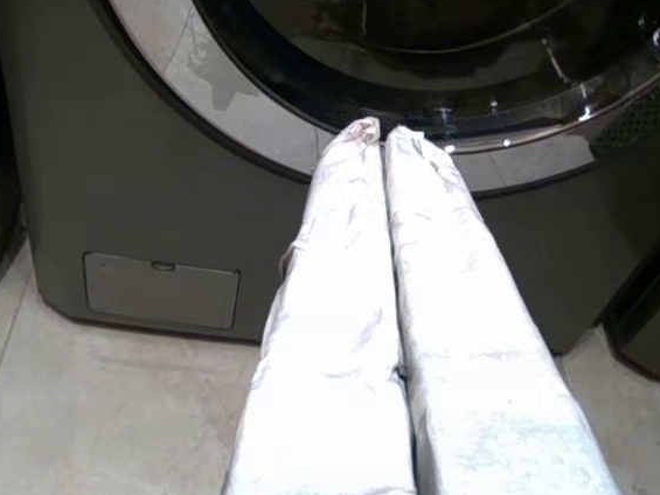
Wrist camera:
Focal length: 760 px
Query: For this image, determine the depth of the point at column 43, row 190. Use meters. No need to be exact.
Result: 0.71 m
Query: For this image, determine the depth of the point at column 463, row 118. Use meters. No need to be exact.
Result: 0.64 m
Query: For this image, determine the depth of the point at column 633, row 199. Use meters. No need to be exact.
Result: 0.73 m
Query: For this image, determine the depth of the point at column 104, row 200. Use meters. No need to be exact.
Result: 0.71 m
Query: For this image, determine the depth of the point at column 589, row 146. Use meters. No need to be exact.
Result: 0.66 m
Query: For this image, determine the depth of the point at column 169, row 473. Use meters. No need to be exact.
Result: 0.80 m
